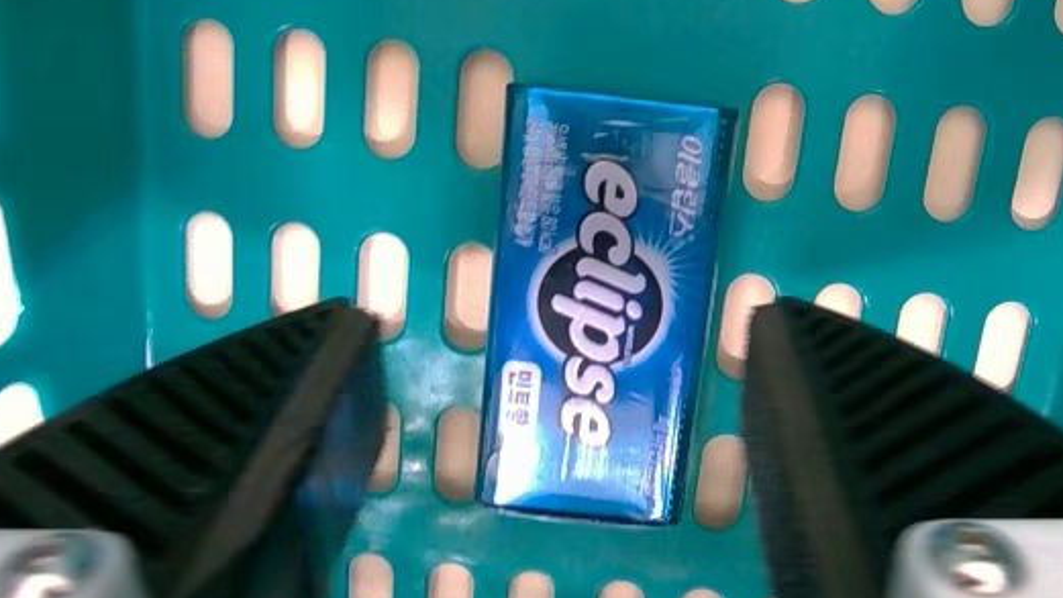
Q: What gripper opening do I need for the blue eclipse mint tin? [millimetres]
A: 38 millimetres wide.
